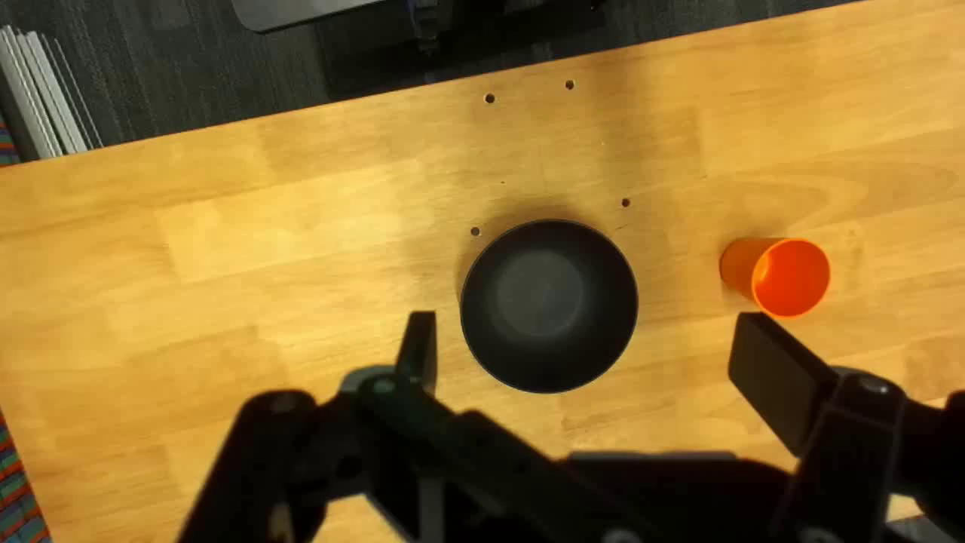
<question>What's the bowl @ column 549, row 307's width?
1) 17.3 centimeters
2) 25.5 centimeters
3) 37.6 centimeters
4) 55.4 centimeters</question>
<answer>1</answer>
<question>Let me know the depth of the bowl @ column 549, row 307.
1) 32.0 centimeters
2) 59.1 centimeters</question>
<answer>2</answer>
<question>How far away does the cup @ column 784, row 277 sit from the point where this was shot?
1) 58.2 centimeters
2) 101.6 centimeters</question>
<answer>1</answer>
